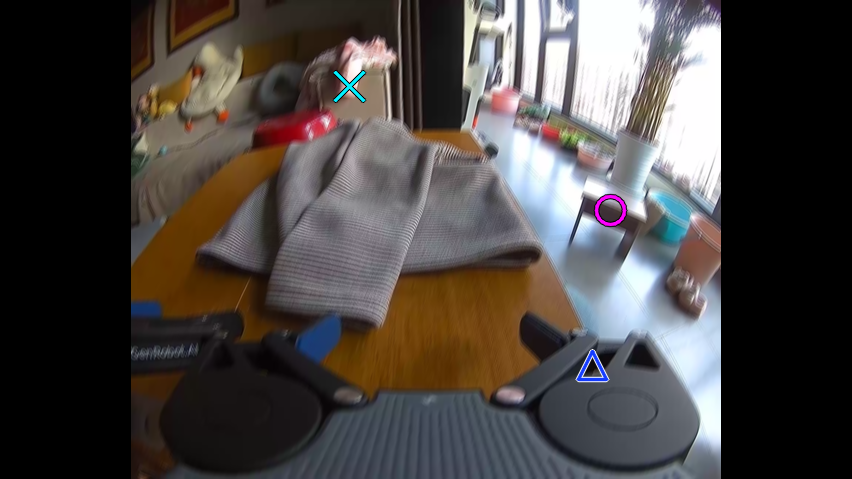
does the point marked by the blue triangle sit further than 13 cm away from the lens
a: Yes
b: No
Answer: b: No
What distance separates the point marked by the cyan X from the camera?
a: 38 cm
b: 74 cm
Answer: b: 74 cm
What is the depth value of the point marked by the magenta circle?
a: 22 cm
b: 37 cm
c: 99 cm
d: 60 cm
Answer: c: 99 cm
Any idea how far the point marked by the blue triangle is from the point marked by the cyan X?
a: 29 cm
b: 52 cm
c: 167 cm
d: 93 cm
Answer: d: 93 cm
